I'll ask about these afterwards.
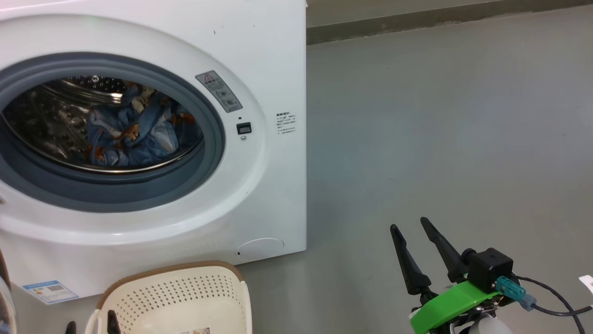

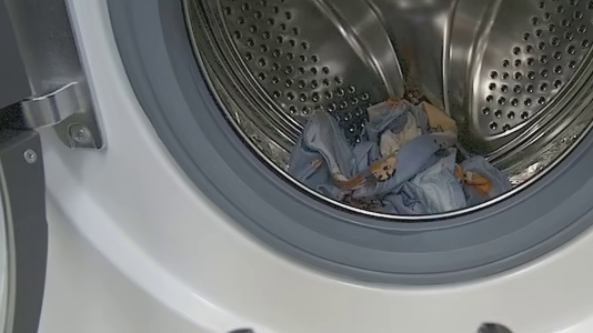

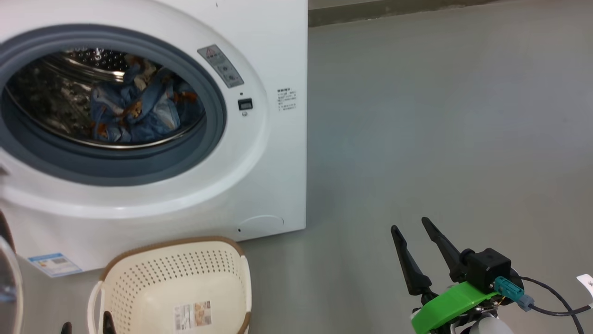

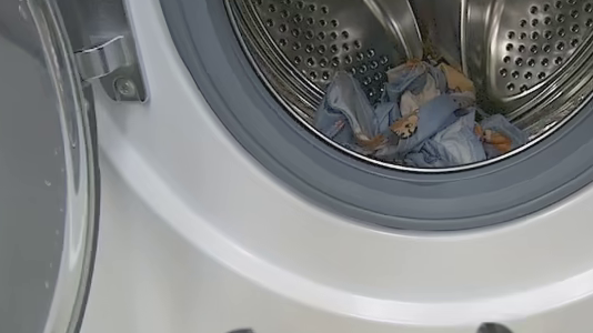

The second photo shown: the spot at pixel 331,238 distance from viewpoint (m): 0.35
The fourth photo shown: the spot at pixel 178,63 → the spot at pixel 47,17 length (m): 0.15
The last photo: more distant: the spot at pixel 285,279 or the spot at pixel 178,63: spot at pixel 285,279
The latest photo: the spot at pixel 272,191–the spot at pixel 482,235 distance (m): 0.15
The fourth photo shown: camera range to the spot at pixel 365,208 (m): 0.37
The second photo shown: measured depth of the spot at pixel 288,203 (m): 0.35
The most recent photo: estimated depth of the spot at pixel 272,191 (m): 0.37
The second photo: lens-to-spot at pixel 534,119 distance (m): 0.54
